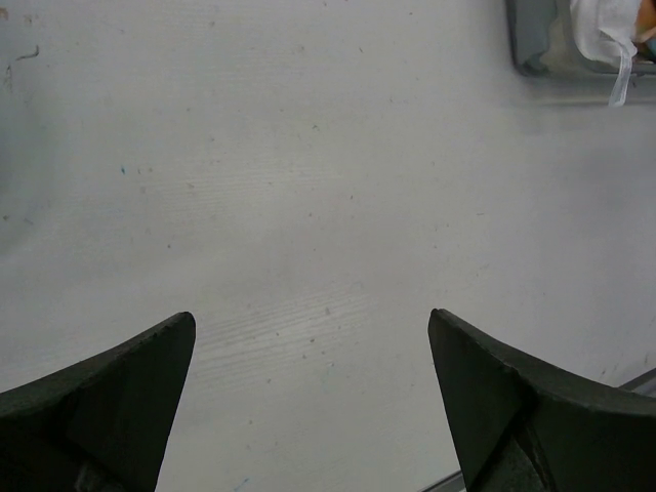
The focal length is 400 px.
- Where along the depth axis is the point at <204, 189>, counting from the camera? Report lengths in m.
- 0.312 m.
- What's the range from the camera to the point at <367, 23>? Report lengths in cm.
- 37.0 cm.
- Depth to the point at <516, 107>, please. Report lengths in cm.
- 45.5 cm.
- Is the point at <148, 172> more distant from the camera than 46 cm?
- No.
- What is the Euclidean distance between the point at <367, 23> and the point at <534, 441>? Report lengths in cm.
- 38.5 cm.
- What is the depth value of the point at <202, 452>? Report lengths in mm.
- 317 mm.
